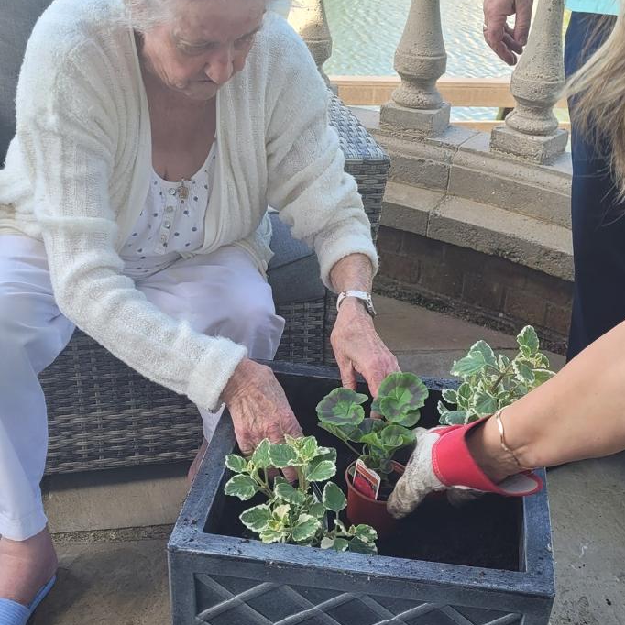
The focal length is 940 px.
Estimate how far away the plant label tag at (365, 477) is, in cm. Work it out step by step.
Edges: (359, 459), (376, 500)
Actual size ≈ 7.2 cm
Size in the image = √((376 - 359)² + (500 - 459)²) = 44 px
Distance = focal length × actual size / size in the image = 940 × 7.2 / 44 = 153.8 cm
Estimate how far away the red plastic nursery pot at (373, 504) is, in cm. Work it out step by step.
Edges: (355, 461), (379, 537)
Actual size ≈ 12.8 cm
Size in the image = √((379 - 355)² + (537 - 461)²) = 80 px
Distance = focal length × actual size / size in the image = 940 × 12.8 / 80 = 150.4 cm
